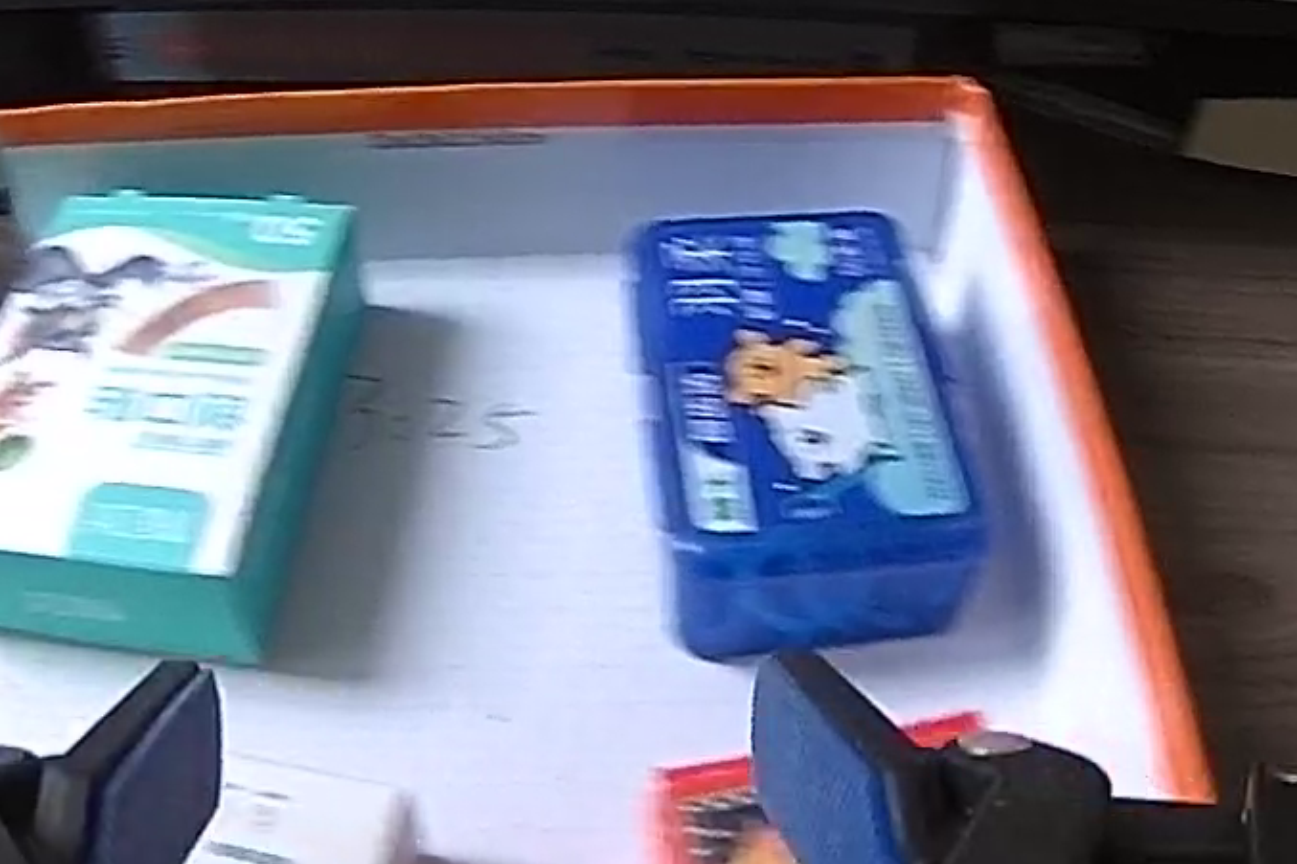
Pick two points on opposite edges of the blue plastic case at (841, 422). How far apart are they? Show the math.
True size ≈ 5.7 cm
Edge pixels: (651, 446), (949, 409)
Apparent size = √((949 − 651)² + (446 − 409)²) = 300 px
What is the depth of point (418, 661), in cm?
26.4
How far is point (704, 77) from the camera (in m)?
0.326
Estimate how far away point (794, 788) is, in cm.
11.9
